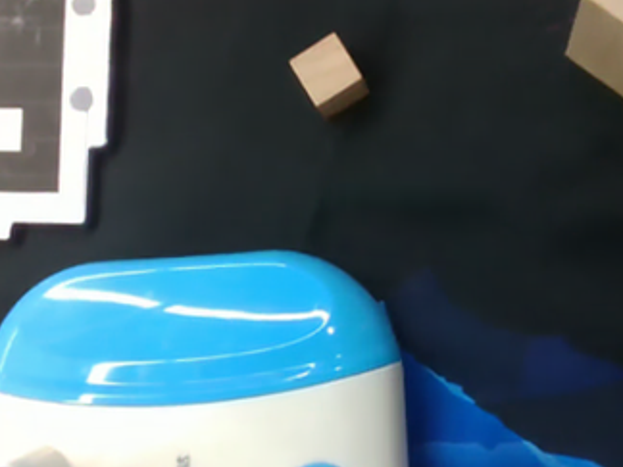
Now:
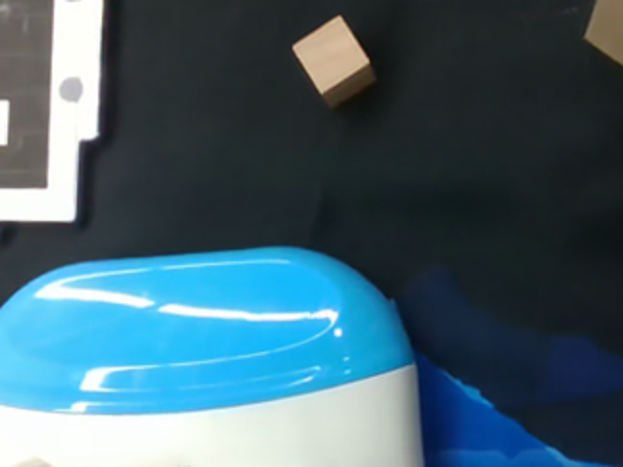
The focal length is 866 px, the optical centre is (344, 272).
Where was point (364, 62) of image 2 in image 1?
[356, 77]
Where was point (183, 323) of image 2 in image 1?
[186, 322]
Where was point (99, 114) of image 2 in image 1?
[107, 122]
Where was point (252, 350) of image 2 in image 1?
[249, 348]
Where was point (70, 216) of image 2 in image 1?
[79, 219]
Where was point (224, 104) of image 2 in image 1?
[224, 114]
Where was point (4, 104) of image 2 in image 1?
[18, 112]
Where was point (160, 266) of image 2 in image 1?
[164, 267]
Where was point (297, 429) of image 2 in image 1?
[290, 422]
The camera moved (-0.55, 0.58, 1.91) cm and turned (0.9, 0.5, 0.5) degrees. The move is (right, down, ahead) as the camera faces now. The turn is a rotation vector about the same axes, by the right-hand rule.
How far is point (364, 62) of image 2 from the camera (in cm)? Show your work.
In image 1: (356, 77)
Lens distortion: small
With the camera's turn undone = (356, 77) rotated by (-0.9, -0.5, -0.5) degrees = (347, 91)
Disparity in y = 91 − 62 = 29 px
Pixels from centre = 91 − 272 = -181 px
Depth = (focal length × move down − pixels from centre × move ahead) / disparity = (866 × 0.58 − (-181) × 1.91) / 29 = (502.28 − (-345.71)) / 29 = 847.99 / 29 = 29.2 cm
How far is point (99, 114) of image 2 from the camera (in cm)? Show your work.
In image 1: (107, 122)
Lens distortion: small
With the camera's turn undone = (107, 122) rotated by (-0.9, -0.5, -0.5) degrees = (98, 138)
Disparity in y = 138 − 114 = 24 px
Pixels from centre = 138 − 272 = -134 px
Depth = (focal length × move down − pixels from centre × move ahead) / disparity = (866 × 0.58 − (-134) × 1.91) / 24 = (502.28 − (-255.94)) / 24 = 758.22 / 24 = 31.6 cm
